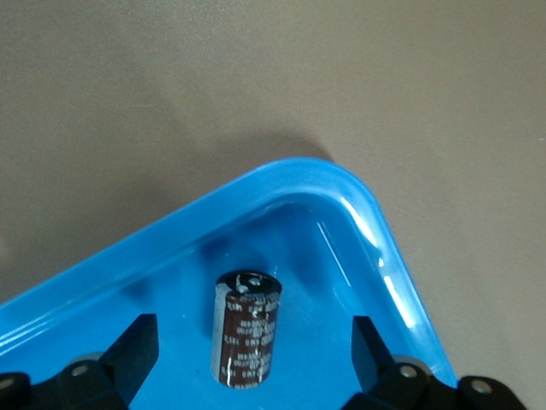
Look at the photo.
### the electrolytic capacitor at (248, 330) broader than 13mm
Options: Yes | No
Yes

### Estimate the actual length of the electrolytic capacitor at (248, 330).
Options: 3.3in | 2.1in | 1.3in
2.1in

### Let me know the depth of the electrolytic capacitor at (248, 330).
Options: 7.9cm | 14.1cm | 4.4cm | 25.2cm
14.1cm

